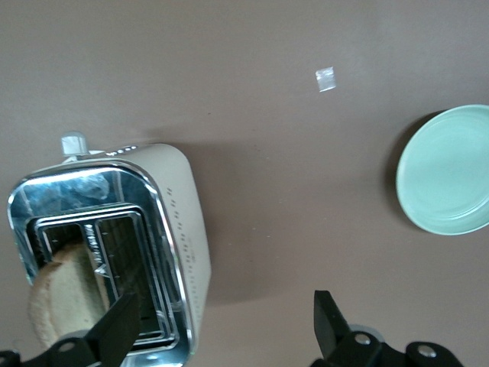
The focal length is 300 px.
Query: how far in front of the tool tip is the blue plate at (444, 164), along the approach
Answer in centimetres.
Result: 29.6 cm
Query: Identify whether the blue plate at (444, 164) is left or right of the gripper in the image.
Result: Right
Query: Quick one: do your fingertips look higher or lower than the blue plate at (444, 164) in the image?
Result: Lower
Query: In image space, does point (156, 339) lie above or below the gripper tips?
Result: Below
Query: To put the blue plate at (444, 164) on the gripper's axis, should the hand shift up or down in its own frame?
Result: Up
